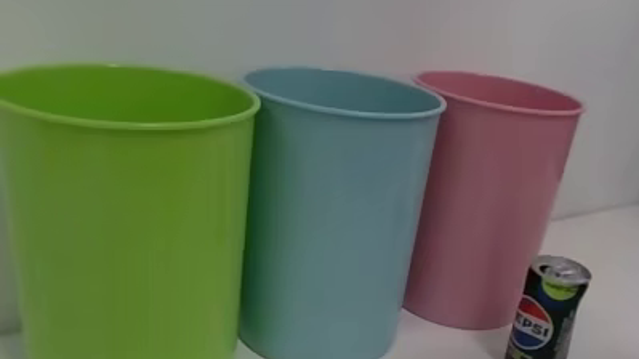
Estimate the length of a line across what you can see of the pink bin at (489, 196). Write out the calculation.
Real size ≈ 26.6 cm
Edge pixels: (456, 328), (502, 77)
Size in pixels = sqrt((502 - 456)^2 + (328 - 77)^2) = 255 px
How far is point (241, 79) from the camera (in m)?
0.544
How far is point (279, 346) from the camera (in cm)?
52.0
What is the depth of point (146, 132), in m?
0.343
